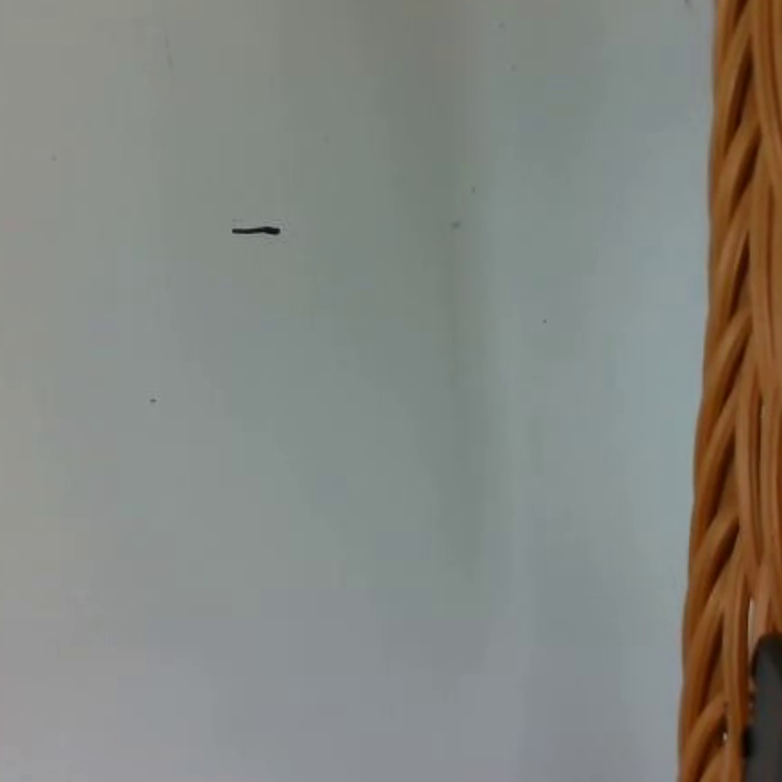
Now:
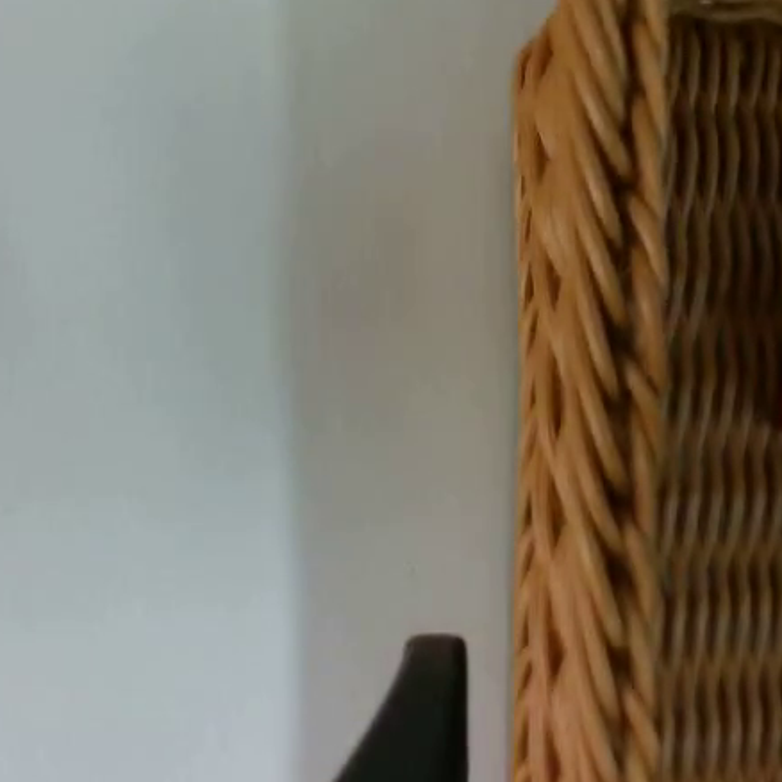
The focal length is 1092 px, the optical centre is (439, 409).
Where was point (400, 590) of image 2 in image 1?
out of view
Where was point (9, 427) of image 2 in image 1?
out of view
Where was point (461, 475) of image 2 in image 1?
out of view
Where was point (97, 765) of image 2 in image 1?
out of view
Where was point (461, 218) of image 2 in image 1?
out of view
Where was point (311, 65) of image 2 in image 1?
out of view
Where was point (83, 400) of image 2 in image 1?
out of view
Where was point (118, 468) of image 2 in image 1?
out of view
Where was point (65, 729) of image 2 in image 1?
out of view
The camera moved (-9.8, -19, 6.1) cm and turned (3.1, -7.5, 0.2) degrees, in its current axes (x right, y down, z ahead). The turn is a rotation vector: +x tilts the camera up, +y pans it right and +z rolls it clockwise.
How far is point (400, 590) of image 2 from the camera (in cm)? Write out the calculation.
In image 1: out of view, so can't triangulate
Depth by eye ≈ 21.6 cm
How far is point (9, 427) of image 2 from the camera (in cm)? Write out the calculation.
In image 1: out of view, so can't triangulate
Depth by eye ≈ 18.7 cm
